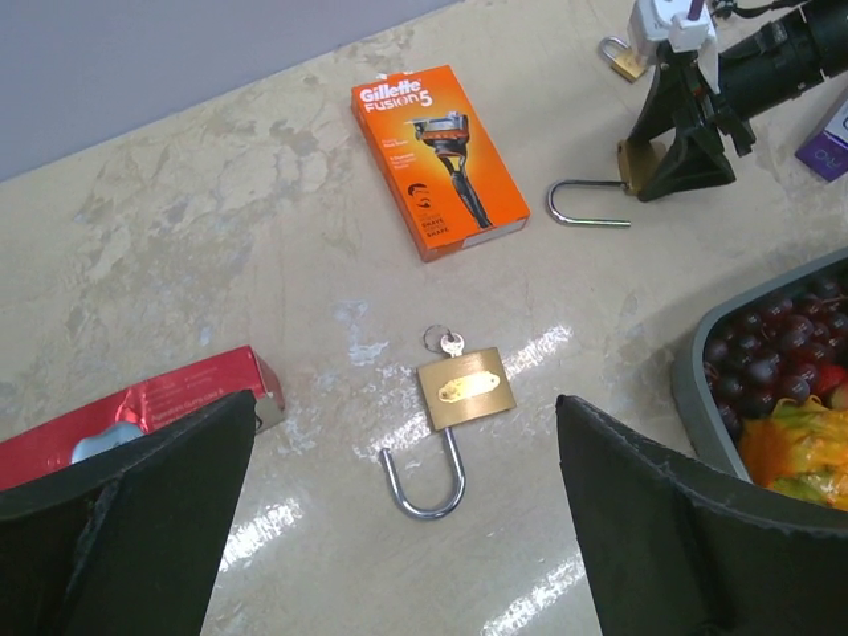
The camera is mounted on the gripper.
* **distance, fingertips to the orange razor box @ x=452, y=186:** 33 centimetres
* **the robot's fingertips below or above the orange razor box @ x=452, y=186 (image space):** below
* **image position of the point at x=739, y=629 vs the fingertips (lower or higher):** lower
